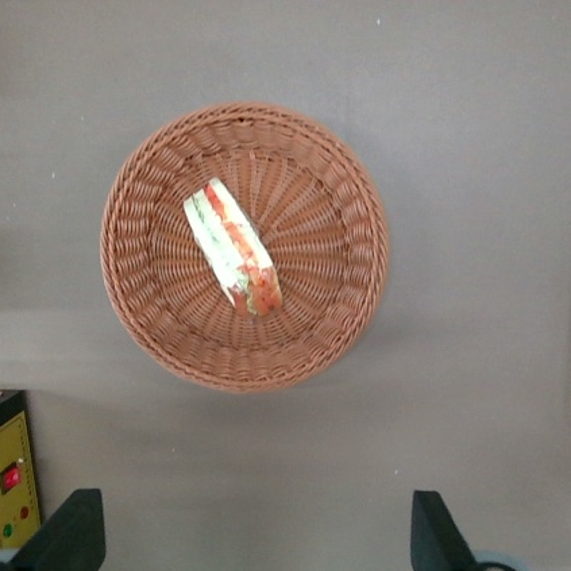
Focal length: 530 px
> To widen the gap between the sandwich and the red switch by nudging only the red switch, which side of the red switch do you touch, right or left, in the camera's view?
right
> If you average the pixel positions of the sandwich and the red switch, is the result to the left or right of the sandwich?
left
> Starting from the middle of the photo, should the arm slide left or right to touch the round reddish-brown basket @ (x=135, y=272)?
left
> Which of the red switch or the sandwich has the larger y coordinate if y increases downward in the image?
the red switch
